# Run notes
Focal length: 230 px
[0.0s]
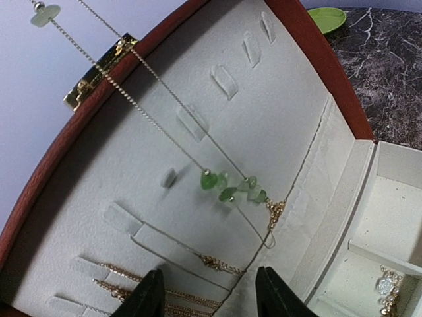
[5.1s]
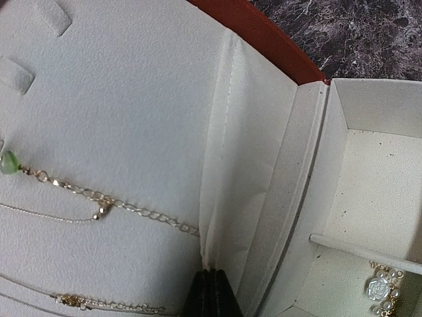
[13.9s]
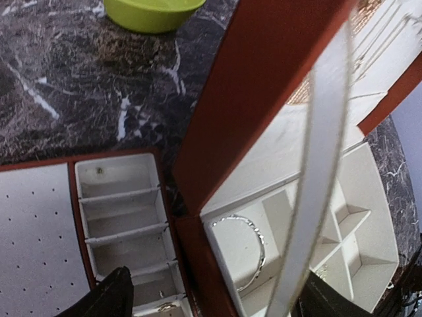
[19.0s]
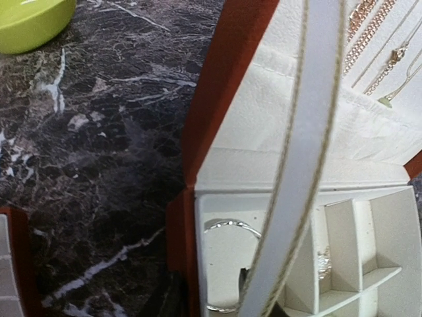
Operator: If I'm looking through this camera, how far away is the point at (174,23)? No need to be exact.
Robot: 213 mm.
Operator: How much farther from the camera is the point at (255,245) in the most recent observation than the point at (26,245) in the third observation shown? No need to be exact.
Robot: 54 mm.
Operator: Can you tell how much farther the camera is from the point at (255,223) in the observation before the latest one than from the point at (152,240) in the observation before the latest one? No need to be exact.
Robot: 35 mm.
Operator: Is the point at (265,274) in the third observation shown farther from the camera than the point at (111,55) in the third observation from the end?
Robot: Yep.
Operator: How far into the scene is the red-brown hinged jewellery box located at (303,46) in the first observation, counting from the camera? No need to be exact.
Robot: 132 mm.
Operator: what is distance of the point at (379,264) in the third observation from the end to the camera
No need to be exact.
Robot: 100 mm.
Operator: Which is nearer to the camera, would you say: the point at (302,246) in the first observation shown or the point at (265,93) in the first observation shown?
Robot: The point at (265,93) in the first observation shown.
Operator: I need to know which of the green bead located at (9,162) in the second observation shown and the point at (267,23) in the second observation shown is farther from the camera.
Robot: The point at (267,23) in the second observation shown.
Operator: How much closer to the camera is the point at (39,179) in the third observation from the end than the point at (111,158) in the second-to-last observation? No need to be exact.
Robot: 73 mm.
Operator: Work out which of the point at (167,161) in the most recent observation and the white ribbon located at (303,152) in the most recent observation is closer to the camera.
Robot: The white ribbon located at (303,152) in the most recent observation.
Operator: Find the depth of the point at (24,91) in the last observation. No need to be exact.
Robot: 138 mm.
